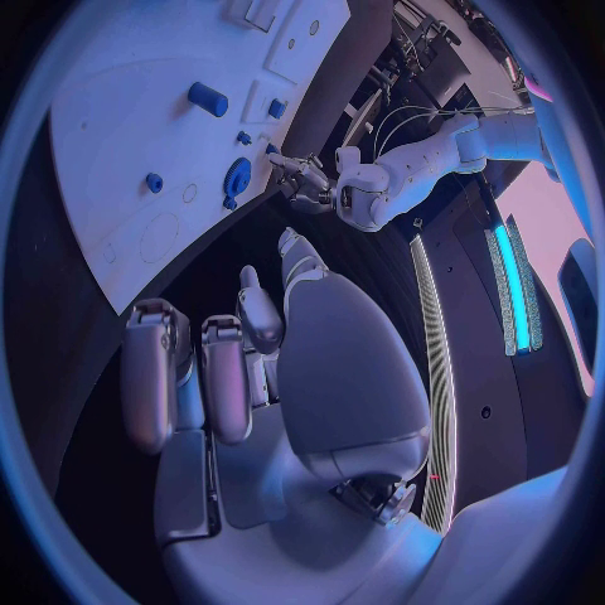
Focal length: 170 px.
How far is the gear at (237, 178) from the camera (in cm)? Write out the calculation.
Real span ≈ 7.6 cm
Edge pixels: (224, 206), (246, 160)
Span in pixels = √((246 - 224)² + (206 - 160)²) = 51 px
Distance from the camera = focal length × real span / span in pixels = 170 × 7.6 / 51 = 25.3 cm
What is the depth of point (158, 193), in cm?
13.3
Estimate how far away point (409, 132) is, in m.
1.547
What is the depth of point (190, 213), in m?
0.211
